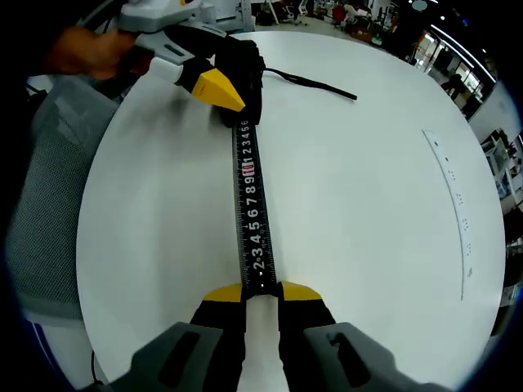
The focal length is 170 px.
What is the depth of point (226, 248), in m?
0.13
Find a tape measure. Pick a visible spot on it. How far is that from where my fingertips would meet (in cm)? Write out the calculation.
Where the fingertips would meet: at (269, 280), depth ≈ 12.5 cm
Tape measure: at (255, 247), depth ≈ 11.8 cm
Forward = object depth − fingertip depth = 11.8 − 12.5 = -0.7 cm
Right of the fingertips ≈ -1.0 cm
Down from the fingertips ≈ -3.0 cm
Total distance = √(forward² + right² + down²) = √((-0.7)² + (-1.0)² + (-3.0)²) = 3.2 cm
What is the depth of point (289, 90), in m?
0.20
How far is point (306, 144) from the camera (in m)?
0.16
